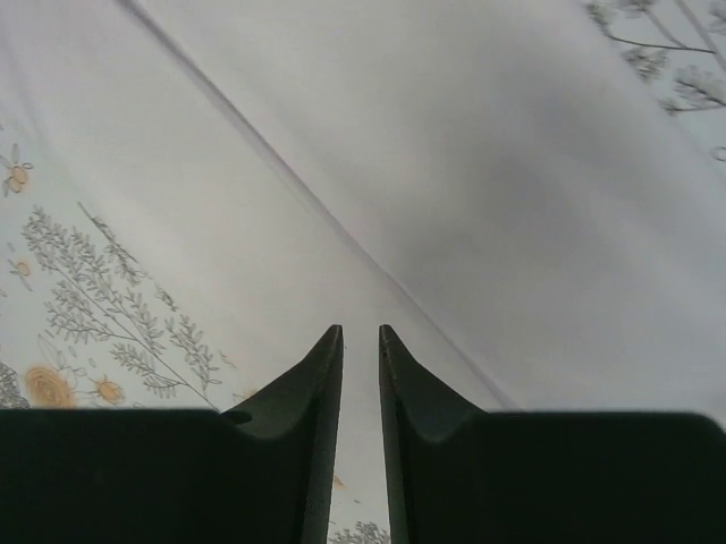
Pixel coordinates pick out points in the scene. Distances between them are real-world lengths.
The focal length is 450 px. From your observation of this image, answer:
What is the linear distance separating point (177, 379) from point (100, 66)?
16.7 centimetres

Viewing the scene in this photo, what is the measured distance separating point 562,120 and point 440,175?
1.89 inches

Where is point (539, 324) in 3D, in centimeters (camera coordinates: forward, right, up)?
(18.8, 7.4, -2.0)

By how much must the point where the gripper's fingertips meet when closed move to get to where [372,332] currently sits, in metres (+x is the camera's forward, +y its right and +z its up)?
(0.062, 0.006, -0.007)

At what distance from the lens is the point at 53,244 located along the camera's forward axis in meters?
0.252

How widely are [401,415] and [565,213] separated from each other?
12.7 cm

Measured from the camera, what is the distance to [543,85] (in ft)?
0.524

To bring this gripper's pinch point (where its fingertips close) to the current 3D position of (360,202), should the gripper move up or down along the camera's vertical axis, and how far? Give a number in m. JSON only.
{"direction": "up", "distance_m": 0.051}

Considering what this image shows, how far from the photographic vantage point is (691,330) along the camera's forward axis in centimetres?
17.1

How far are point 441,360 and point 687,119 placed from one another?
0.431 feet

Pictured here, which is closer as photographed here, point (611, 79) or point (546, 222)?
point (611, 79)

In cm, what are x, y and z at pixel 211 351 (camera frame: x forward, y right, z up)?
(24.4, -8.3, -4.1)

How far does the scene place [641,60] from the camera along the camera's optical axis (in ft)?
0.489

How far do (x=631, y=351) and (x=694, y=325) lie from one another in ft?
0.080

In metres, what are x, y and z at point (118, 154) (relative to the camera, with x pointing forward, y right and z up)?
(0.220, -0.122, 0.061)

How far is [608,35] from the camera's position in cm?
15.0

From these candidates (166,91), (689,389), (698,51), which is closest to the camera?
(698,51)

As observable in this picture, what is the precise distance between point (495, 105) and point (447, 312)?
0.087 m

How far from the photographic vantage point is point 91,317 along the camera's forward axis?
262 millimetres

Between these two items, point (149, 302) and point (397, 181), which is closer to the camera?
point (397, 181)

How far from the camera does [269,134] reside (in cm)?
19.5

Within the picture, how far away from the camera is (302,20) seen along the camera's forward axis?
0.175 m

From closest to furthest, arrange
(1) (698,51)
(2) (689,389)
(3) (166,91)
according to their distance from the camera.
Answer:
(1) (698,51)
(2) (689,389)
(3) (166,91)

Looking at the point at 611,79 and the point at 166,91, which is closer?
the point at 611,79

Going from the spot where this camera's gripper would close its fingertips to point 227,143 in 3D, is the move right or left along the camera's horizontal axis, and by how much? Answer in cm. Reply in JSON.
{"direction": "left", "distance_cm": 6.0}

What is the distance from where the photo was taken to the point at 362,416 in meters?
0.229

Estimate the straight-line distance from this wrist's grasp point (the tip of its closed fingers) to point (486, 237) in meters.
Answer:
0.071
